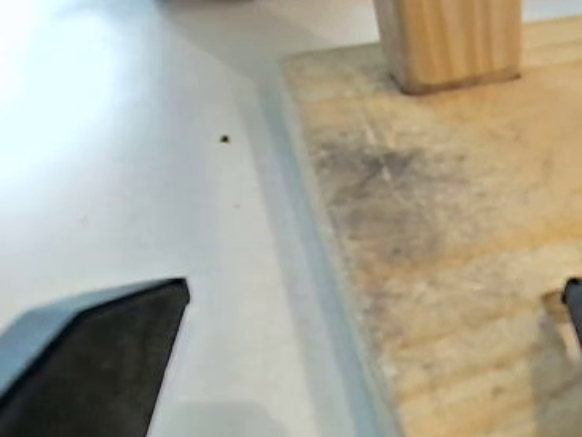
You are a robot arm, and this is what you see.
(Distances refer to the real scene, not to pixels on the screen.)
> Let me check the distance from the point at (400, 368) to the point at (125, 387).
50 millimetres.
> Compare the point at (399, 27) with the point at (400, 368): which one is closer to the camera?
The point at (400, 368).
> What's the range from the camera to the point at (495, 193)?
120 millimetres.
